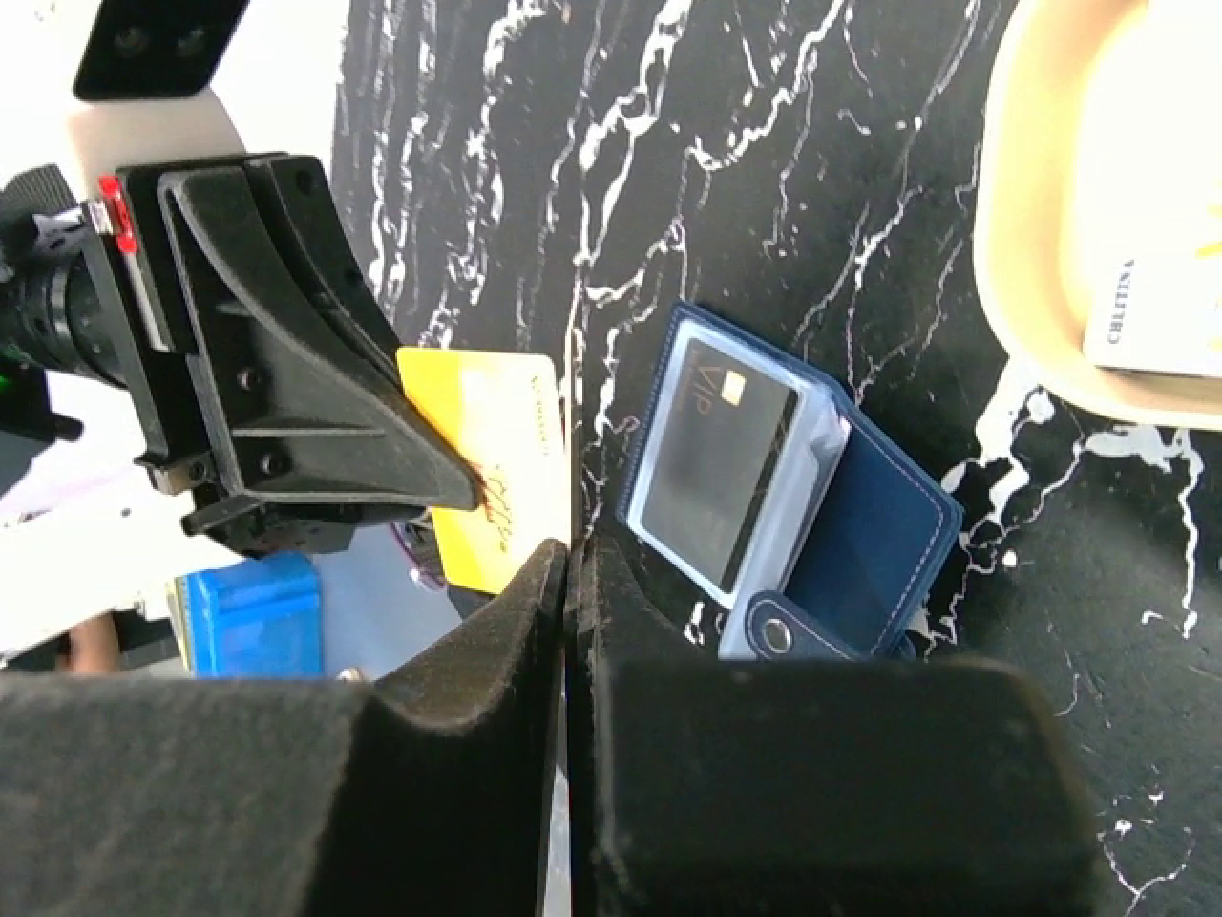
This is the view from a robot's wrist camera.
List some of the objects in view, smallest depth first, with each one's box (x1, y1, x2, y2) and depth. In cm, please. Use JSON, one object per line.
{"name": "white box", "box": [1085, 246, 1222, 378], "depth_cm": 15.6}
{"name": "beige plastic tray", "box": [974, 0, 1222, 430], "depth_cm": 16.6}
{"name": "blue leather wallet", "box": [659, 304, 962, 659], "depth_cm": 21.8}
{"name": "black VIP card", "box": [640, 340, 798, 590], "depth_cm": 27.5}

